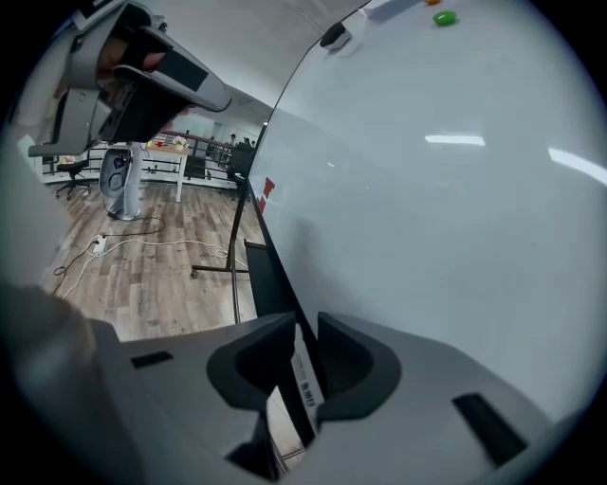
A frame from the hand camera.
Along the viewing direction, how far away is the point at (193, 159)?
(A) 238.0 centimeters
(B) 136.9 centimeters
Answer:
(A) 238.0 centimeters
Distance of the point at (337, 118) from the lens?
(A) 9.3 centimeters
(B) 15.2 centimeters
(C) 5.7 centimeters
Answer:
(B) 15.2 centimeters
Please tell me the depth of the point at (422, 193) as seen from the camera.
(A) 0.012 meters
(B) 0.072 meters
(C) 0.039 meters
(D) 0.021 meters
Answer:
(B) 0.072 meters
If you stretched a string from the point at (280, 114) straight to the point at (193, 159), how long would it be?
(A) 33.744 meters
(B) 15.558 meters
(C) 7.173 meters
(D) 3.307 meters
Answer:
(D) 3.307 meters
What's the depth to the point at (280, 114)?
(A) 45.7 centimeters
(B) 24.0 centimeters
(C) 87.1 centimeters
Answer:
(A) 45.7 centimeters
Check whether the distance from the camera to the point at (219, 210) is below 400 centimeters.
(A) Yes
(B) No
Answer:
(A) Yes
